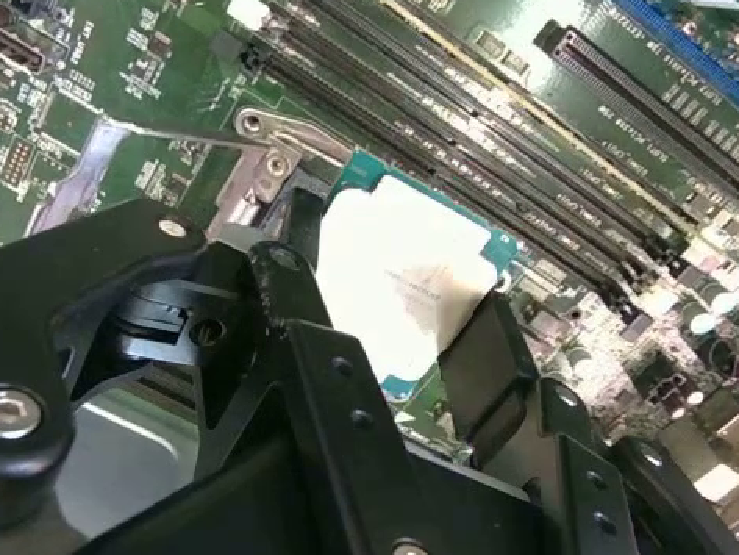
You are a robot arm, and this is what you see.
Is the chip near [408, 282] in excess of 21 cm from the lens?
Nope
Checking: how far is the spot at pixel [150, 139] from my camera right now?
About 18.7 cm
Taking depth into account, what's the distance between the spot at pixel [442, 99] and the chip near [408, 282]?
About 6.5 cm
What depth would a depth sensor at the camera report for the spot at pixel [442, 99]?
About 18.1 cm
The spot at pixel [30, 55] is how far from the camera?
About 16.3 cm
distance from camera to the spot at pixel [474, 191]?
About 19.5 cm
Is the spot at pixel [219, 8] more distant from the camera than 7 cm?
Yep
